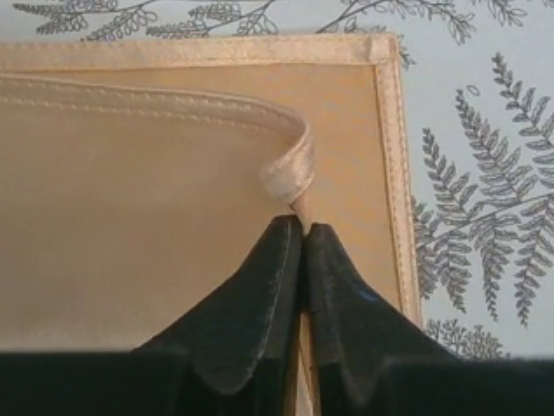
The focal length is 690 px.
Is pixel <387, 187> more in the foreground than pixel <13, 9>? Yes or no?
no
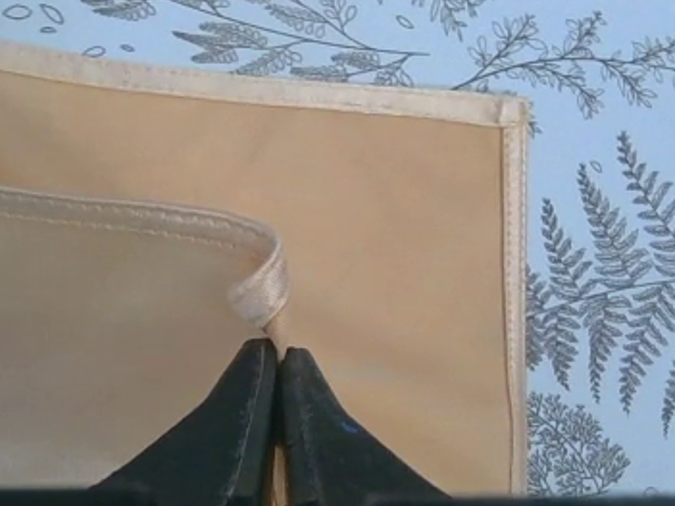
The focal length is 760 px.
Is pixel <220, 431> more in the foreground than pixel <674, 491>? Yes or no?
yes
